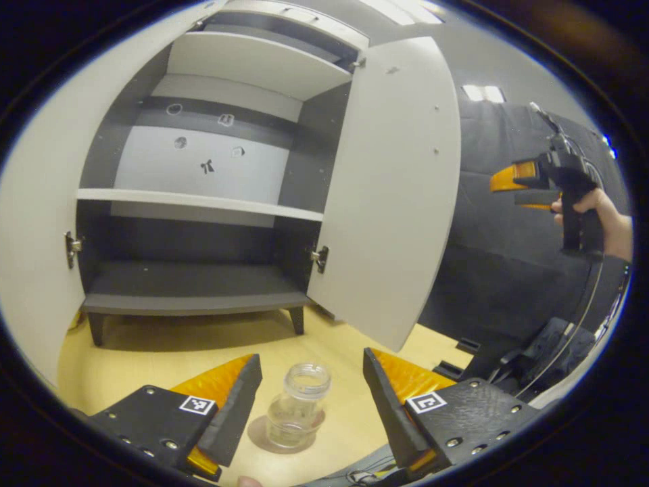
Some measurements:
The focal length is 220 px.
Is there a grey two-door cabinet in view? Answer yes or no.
Yes
